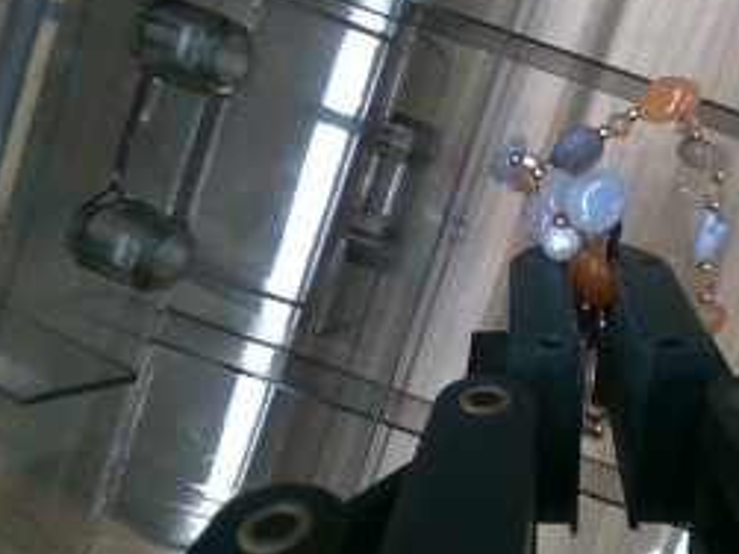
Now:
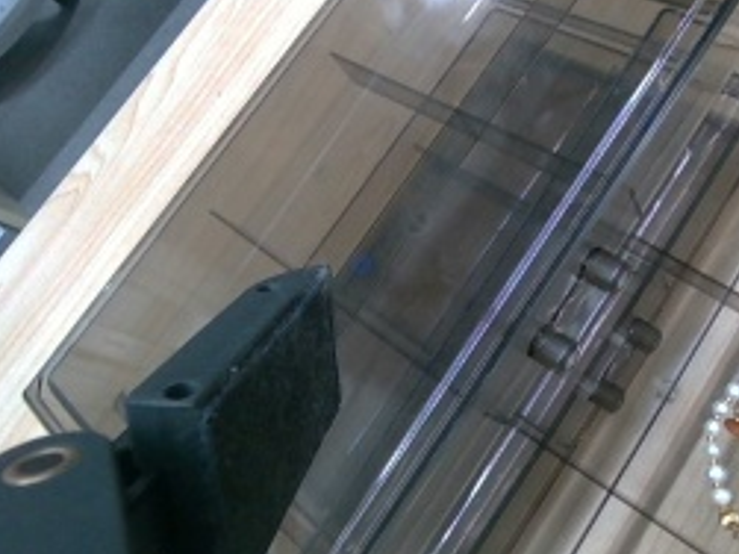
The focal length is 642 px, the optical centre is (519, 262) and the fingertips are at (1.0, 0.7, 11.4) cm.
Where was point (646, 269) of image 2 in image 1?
[399, 31]
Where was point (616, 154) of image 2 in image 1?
out of view
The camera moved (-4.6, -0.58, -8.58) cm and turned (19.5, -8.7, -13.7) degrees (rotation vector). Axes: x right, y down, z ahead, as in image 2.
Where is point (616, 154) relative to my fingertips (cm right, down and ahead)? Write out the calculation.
In image 1: out of view, so can't triangulate
Depth by eye ≈ 16.5 cm
Right of the camera = (x - centre x) × depth / focal length = (616 - 519) × 16.5 / 642 = 2.5 cm
Down from the camera = (y - centre y) × depth / focal length = (154 - 262) × 16.5 / 642 = -2.8 cm
From the fingertips = (right, down, depth) - fingertips = (2.5, -2.8, 16.5) - (1.0, 0.7, 11.4) = (1.5, -3.5, 5.1) cm
Is that point where the fingertips would close? no
